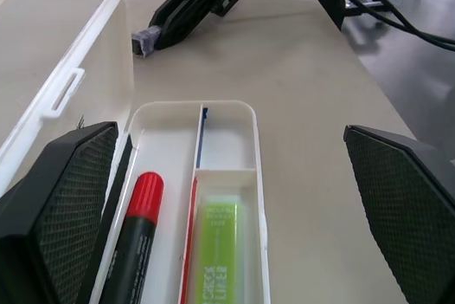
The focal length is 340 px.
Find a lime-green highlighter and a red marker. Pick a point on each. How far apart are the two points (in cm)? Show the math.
Lime-green highlighter: pixel (218, 295), depth ≈ 13.9 cm
Red marker: pixel (121, 294), depth ≈ 14.3 cm
Gap across the image ≈ 4.1 cm
Depth gap = 14.3 − 13.9 = 0.4 cm
Straight-line distance = √(gap across the image² + depth gap²) = √(4.1² + 0.4²) = 4.1 cm
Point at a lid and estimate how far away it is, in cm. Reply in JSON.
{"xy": [62, 106], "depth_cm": 10.1}
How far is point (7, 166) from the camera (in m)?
0.080
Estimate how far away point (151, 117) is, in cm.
22.9
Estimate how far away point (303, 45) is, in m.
0.296
